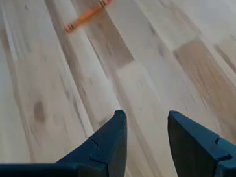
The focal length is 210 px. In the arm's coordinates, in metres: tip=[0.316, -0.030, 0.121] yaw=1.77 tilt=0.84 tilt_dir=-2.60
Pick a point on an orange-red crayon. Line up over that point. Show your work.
Orange-red crayon: at (89, 12)
Going straight down, the gripper lands at: (182, 148)
Error right in the picture ≈ -0.123 m
Error up in the picture ≈ 0.205 m
Picture right, in the arm's axes = (cos(yaw), sin(yaw)) = (cos(1.77), sin(1.77)) = (-0.198, 0.980)
Picture up, in the arm's axes = (-sin(yaw), cos(yaw)) = (-0.980, -0.198)
Move = error right × picture right + error up × picture up = -0.123 × (-0.198, 0.980) + 0.205 × (-0.980, -0.198) = (-0.177, -0.161) m
Target = tip + move = (0.316, -0.030) + (-0.177, -0.161) = (0.139, -0.191) m
Length of the move = √((-0.177)² + (-0.161)²) = 0.239 m
Lined up before the move (within 0.02 m)? 0.239 ≥ 0.02, so no
